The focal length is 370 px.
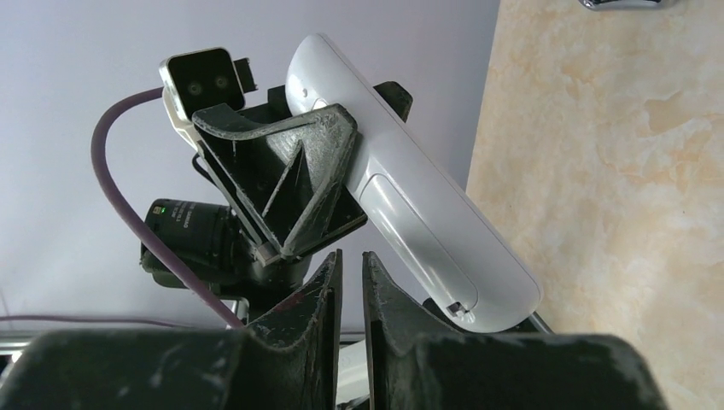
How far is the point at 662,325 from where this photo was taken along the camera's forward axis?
27.8cm

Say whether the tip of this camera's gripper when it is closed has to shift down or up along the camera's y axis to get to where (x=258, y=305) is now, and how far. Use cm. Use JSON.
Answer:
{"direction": "down", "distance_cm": 5.9}

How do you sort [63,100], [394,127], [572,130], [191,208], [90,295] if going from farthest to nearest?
[90,295]
[63,100]
[572,130]
[191,208]
[394,127]

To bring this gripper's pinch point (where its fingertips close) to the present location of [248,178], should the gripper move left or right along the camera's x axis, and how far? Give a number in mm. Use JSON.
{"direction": "left", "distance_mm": 56}

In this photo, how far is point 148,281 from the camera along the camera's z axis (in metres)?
0.703

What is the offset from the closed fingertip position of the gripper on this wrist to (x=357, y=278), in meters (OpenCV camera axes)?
(-0.006, 0.121, 0.596)

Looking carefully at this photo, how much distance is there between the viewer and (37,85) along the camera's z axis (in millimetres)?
550

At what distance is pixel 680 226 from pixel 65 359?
348 millimetres

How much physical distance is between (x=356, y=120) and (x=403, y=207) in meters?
0.038

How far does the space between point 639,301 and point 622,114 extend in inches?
6.26

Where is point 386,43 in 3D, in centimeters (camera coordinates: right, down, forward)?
(3.8, -25.9, 58.3)

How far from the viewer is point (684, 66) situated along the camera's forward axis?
26.5 centimetres

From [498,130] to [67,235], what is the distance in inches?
29.53

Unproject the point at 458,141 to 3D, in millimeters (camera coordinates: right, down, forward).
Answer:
(175, -120, 670)

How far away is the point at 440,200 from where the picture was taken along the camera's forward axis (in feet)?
0.439

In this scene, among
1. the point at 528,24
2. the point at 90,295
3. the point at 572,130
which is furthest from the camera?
the point at 90,295

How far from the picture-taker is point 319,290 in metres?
0.100

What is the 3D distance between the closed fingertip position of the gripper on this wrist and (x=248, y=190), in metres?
0.075

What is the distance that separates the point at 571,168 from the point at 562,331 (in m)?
0.173

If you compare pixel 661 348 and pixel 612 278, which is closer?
pixel 661 348

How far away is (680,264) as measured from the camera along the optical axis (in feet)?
0.870

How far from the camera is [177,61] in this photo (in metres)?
0.222

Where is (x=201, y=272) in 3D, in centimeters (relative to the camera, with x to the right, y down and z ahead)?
(-11.6, 4.7, 26.6)

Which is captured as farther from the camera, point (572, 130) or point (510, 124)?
point (510, 124)

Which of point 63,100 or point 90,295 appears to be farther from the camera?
point 90,295

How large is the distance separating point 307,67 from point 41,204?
2.321 feet

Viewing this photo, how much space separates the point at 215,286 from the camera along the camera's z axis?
28.6 cm
